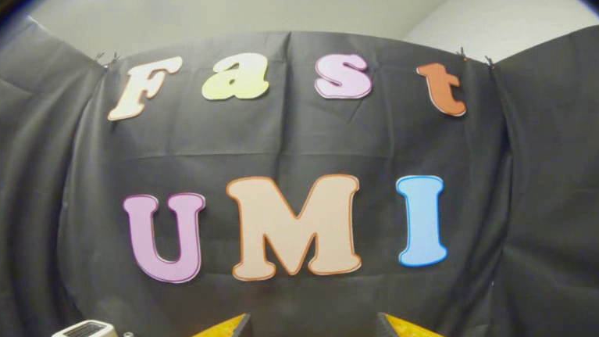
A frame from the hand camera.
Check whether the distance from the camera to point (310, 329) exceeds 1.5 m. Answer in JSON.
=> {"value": false}
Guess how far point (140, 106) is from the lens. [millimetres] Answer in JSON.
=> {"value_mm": 770}
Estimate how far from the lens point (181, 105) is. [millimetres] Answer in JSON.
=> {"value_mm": 766}
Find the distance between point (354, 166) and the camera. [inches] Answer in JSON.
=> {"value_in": 28.7}
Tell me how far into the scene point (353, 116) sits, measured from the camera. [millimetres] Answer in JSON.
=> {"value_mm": 781}
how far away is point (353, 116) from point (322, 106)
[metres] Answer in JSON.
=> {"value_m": 0.101}
